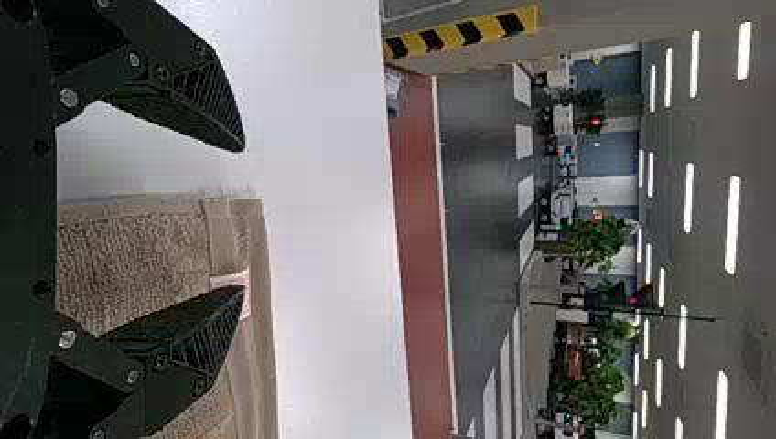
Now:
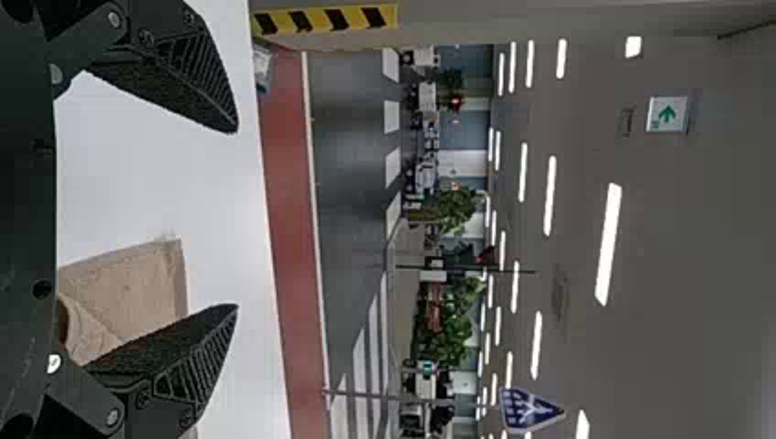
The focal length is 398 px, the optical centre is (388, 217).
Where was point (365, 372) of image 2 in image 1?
[496, 418]
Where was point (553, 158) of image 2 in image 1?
[736, 178]
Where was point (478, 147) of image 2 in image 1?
[625, 172]
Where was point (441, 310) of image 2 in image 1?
[583, 355]
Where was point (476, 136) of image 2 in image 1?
[622, 160]
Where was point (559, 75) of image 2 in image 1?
[740, 75]
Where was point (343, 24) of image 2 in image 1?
[476, 36]
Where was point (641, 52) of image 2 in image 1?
out of view
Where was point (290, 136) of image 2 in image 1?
[419, 161]
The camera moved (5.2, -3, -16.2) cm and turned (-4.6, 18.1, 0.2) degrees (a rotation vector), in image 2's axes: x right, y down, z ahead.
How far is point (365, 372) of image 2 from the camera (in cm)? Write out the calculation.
Match in image 1: (496, 418)
Lens distortion: small
Corrected for the turn = (496, 418) rotated by (4.6, -18.1, -0.2) degrees = (367, 373)
Disparity in x = 367 - 365 = 2 px, too small to triangulate
Depth by eye ≈ 532.8 cm
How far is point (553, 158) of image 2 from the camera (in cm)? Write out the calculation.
Match in image 1: (736, 178)
Lens distortion: small
Corrected for the turn = (736, 178) rotated by (4.6, -18.1, -0.2) degrees = (559, 155)
Disparity in x = 559 - 553 = 6 px, too small to triangulate
Depth by eye ≈ 619.4 cm
